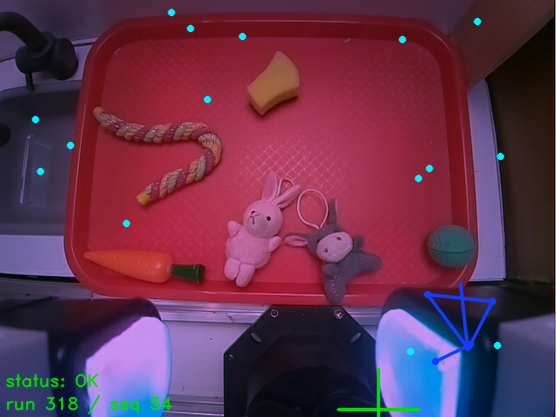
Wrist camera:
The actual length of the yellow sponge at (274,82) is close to 2.3 inches.
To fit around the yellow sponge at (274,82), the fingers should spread 1.5 inches.
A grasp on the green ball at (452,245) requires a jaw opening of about 1.6 inches.
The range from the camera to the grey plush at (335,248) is 9.7 inches.
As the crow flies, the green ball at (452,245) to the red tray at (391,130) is 5.0 inches.
